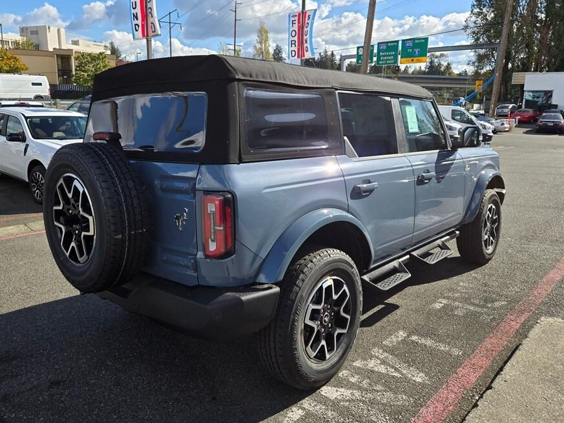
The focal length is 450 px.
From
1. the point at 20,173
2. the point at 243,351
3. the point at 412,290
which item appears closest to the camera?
the point at 243,351

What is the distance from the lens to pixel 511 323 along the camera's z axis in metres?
3.71

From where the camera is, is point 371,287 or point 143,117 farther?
point 371,287

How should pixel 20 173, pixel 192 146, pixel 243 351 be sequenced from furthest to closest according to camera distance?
pixel 20 173 > pixel 243 351 > pixel 192 146

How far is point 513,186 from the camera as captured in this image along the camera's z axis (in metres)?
10.1

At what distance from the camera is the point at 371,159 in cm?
325

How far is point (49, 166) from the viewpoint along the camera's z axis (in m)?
2.71

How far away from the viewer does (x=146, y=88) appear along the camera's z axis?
2.84 meters

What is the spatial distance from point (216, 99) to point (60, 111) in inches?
293

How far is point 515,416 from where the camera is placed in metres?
2.57

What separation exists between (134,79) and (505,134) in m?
31.8

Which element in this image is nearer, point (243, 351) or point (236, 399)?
point (236, 399)

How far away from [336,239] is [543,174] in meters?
11.3

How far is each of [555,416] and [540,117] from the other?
35620 mm

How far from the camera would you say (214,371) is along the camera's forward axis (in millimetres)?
2971

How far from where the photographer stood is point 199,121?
250 cm

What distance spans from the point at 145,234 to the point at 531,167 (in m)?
13.8

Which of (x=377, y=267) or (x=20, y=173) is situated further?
(x=20, y=173)

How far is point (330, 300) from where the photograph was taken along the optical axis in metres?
2.84

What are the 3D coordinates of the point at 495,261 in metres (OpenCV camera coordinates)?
(2.45, 0.57, 5.24)

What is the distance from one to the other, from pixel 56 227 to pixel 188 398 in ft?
4.45

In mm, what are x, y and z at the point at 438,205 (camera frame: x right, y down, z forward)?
(1396, -54, 4030)

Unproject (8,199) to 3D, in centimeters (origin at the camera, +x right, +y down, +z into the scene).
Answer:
(-495, -22, 794)
